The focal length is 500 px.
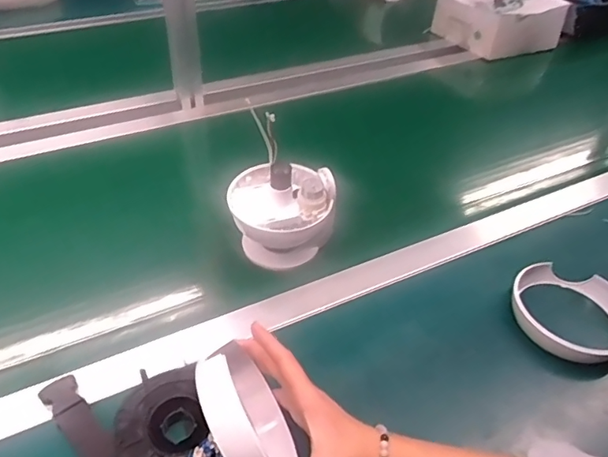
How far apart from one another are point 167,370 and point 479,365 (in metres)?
0.303

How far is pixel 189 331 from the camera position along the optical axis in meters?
0.517

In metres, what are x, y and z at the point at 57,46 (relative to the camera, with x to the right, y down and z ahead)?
(-0.603, -0.444, 1.177)

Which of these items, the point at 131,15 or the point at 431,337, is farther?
the point at 131,15

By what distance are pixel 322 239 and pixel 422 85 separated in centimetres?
69.5

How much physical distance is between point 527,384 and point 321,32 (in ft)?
3.664

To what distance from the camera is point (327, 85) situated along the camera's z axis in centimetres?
123.0

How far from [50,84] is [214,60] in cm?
45.9

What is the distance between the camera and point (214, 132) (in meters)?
0.886

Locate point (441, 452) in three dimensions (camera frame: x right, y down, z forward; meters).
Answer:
(0.102, 0.167, 0.381)

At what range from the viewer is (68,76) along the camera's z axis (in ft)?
4.019

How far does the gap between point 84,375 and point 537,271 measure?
1.605ft

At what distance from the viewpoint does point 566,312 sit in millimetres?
577

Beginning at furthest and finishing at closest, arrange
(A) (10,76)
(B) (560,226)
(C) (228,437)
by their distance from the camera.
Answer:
1. (A) (10,76)
2. (B) (560,226)
3. (C) (228,437)

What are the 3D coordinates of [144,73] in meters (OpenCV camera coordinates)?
(-0.411, -0.400, 1.250)

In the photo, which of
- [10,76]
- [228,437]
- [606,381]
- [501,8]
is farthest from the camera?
[10,76]

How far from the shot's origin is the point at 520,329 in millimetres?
533

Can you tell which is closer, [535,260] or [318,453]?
[318,453]

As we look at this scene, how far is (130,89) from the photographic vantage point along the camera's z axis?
1.277 m

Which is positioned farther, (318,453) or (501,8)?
(501,8)

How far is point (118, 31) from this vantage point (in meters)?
1.179

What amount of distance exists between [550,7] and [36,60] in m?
1.181

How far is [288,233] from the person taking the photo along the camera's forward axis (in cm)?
53.0
